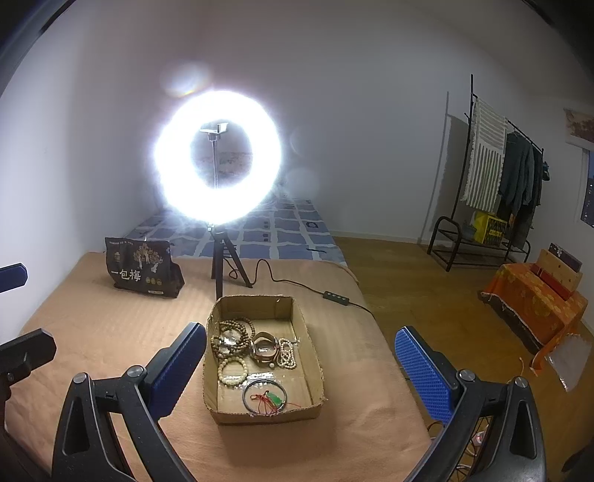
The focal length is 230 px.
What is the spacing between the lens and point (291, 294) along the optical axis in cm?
58.9

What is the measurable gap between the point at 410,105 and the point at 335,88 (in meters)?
0.656

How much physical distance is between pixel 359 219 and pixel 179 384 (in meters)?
1.909

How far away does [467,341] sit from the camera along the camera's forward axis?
86.1cm

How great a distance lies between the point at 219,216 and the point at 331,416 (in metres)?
0.447

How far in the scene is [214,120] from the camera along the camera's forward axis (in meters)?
0.371

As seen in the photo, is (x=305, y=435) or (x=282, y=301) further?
(x=282, y=301)

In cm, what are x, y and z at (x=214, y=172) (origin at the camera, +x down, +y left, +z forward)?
(-18.0, 17.8, 43.6)

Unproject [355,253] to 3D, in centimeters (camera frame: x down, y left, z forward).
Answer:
(-3.0, -42.4, 166.5)

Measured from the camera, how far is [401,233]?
1.958 meters

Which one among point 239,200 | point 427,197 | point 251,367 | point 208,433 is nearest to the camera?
point 208,433

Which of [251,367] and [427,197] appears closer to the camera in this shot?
[251,367]

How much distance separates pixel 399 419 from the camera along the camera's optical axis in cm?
28.6

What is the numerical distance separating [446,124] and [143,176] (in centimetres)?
236.6

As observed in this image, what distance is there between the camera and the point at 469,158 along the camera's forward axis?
130.4cm

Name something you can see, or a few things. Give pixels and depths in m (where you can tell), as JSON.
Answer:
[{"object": "cream bead bracelet", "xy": [233, 372]}, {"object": "shallow brown cardboard tray", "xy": [316, 374], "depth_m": 0.324}, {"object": "tan blanket-covered bed", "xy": [92, 333]}, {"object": "thin dark metal bangle", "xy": [246, 398]}, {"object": "brown bangle", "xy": [264, 350]}, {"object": "small pale bead string", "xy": [286, 353]}]

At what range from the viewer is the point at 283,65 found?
1.229 metres

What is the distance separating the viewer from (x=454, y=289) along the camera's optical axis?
4.251ft
